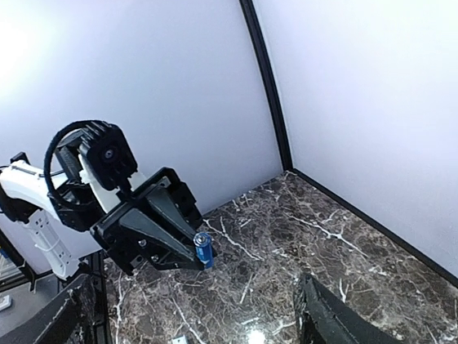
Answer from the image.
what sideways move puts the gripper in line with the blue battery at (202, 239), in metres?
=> right 0.005
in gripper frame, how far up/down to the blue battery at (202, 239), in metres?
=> down 0.043
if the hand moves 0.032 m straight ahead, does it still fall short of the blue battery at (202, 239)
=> Yes.
